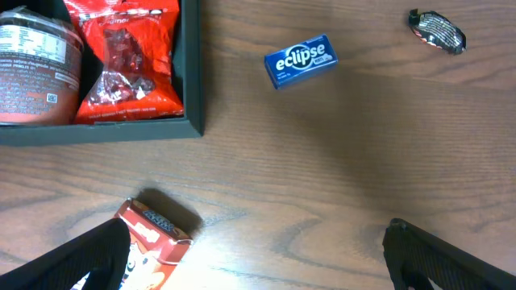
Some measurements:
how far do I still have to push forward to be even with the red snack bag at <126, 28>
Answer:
approximately 21.3 centimeters
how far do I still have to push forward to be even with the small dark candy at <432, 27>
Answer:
approximately 27.2 centimeters
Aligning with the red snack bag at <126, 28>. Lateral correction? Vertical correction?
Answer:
left by 13.2 centimeters; up by 6.8 centimeters
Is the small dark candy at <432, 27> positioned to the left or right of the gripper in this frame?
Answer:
right
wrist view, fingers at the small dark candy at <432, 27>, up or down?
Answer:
up
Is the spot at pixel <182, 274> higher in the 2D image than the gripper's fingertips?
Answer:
no
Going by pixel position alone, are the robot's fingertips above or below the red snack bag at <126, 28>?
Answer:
below
